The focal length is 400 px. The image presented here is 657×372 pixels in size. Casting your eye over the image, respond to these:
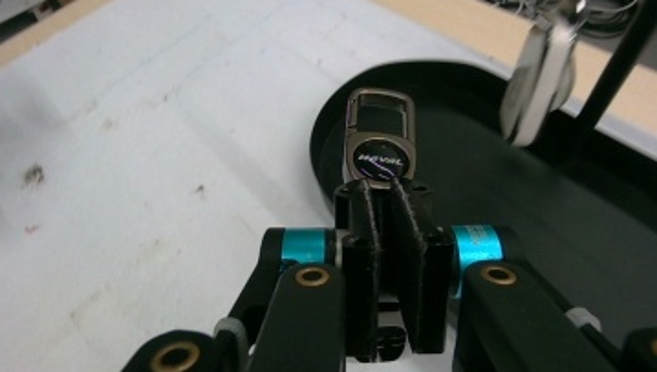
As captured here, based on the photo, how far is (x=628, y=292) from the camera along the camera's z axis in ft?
0.730

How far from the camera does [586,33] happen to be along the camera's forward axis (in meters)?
1.219

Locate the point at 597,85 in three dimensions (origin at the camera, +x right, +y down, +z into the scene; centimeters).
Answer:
(14.6, -5.5, 21.2)

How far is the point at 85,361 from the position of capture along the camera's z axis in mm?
247

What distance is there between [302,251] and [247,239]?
0.655 feet

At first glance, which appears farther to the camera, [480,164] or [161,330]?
[480,164]

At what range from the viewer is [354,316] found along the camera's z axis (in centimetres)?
8.1

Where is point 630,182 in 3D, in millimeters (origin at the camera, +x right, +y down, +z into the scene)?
(197, -2, 252)

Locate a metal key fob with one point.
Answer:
[379, 143]

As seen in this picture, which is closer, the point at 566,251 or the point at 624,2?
the point at 566,251

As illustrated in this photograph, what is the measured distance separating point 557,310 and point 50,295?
0.321m

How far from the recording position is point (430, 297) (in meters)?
0.079

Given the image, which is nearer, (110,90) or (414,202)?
(414,202)

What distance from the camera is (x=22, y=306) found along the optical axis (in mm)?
276

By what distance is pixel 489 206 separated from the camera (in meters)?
0.264

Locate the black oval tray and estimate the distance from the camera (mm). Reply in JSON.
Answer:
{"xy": [646, 244], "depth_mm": 235}

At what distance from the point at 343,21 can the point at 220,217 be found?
22.7 cm

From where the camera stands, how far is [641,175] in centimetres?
24.3

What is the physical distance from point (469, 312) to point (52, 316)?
0.298m
